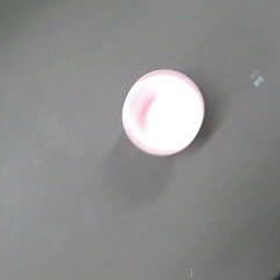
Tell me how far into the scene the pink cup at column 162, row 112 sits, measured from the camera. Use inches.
18.6 in.
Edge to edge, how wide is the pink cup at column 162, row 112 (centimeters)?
7.8 cm.
